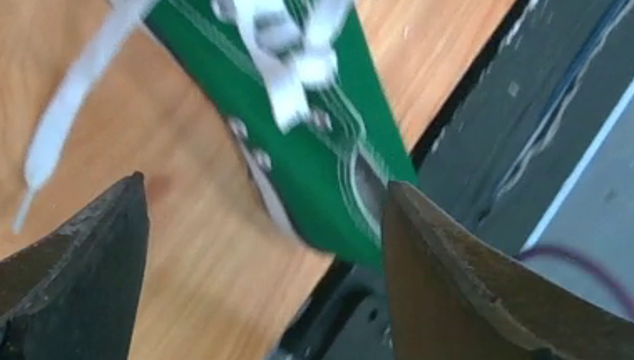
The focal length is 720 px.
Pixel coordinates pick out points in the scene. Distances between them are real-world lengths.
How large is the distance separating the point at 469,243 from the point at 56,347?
2.39 inches

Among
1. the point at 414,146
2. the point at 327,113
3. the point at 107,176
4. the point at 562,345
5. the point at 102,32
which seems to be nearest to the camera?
the point at 562,345

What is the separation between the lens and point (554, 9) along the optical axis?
40.7 cm

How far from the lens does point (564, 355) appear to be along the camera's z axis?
0.070m

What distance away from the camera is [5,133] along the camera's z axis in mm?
258

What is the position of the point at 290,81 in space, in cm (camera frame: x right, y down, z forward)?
(-0.9, -3.3, 23.7)

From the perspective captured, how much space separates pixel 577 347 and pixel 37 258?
0.069 meters

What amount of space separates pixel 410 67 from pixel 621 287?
306 millimetres

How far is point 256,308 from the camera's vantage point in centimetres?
36.5

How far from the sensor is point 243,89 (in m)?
0.251

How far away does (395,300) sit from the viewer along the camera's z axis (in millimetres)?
134

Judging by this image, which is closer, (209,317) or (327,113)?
(327,113)

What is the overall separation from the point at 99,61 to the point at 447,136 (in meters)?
0.209

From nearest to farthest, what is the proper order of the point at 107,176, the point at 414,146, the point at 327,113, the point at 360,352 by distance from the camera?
the point at 327,113
the point at 107,176
the point at 414,146
the point at 360,352

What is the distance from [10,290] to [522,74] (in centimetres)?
36.5

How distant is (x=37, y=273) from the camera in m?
0.094

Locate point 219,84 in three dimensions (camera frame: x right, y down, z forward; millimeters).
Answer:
(-34, -34, 252)

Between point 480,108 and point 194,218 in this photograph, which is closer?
point 194,218

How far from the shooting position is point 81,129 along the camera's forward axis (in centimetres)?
27.5

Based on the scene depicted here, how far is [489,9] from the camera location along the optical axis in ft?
1.233

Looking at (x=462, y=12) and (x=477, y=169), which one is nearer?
(x=462, y=12)

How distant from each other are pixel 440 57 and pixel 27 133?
20.6 cm

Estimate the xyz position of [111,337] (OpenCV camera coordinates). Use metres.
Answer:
(-0.032, 0.024, 0.113)
